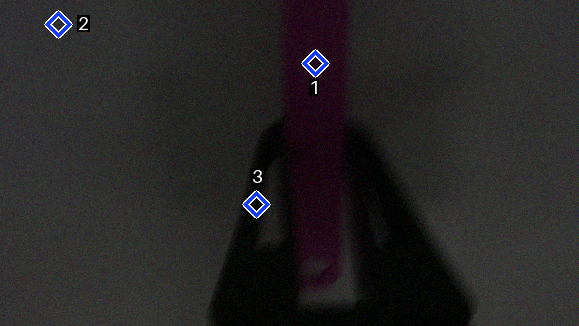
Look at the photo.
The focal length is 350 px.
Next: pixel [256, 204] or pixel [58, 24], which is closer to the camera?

Going with pixel [256, 204].

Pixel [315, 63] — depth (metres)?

That's 0.102 m.

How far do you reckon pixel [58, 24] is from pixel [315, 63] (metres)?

roughly 0.094 m

